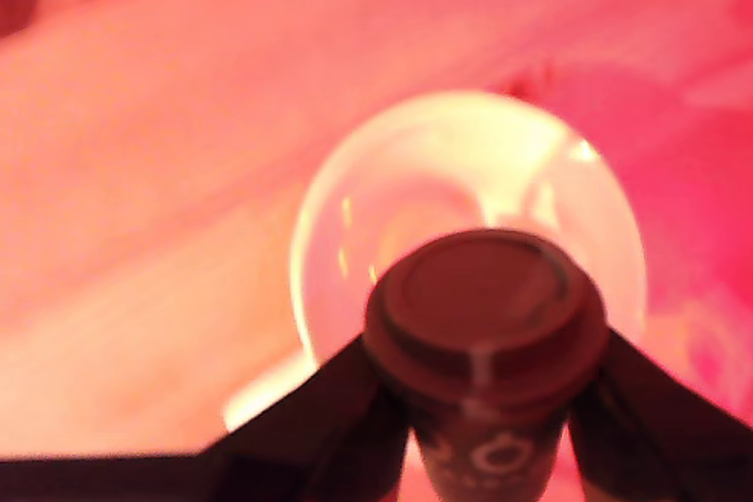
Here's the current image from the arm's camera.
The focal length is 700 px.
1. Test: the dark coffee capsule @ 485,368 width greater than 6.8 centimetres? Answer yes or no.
No.
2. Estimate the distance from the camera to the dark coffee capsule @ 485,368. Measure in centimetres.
Approximately 8 centimetres.
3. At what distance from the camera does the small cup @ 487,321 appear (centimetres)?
Approximately 9 centimetres.
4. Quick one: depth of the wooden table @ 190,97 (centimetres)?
Approximately 25 centimetres.
